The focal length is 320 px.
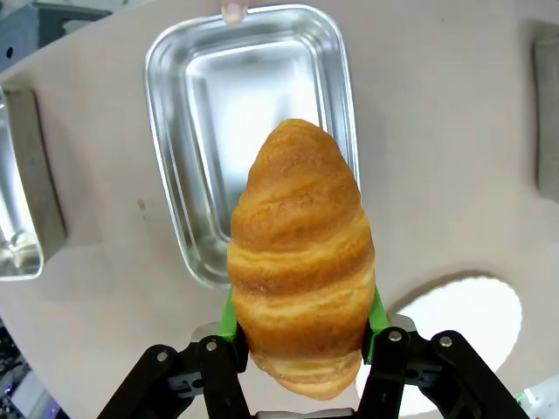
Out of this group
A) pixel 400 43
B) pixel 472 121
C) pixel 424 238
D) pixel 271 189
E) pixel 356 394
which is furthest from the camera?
pixel 356 394

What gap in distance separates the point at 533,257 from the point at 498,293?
6.8 centimetres

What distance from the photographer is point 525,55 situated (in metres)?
0.21

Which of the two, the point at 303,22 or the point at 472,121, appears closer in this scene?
the point at 303,22

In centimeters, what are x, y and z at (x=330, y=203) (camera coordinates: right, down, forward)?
(1.7, -0.3, 10.2)

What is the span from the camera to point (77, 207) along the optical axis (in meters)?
0.26

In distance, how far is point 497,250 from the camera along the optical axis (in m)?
0.28

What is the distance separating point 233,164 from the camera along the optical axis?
0.25 metres

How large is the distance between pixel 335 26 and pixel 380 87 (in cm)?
8.1

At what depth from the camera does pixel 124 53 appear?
218 millimetres

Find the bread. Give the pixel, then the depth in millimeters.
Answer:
(301, 262), 104 millimeters

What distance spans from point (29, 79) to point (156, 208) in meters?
0.19

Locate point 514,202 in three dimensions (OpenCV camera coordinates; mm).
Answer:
(244, -12, 265)

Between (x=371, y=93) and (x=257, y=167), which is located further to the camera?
(x=371, y=93)

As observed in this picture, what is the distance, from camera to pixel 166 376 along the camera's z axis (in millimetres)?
92

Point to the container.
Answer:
(237, 97)

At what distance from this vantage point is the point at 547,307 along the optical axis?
0.32 m

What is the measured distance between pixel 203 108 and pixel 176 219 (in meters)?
0.09

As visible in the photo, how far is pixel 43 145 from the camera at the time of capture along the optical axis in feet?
0.79
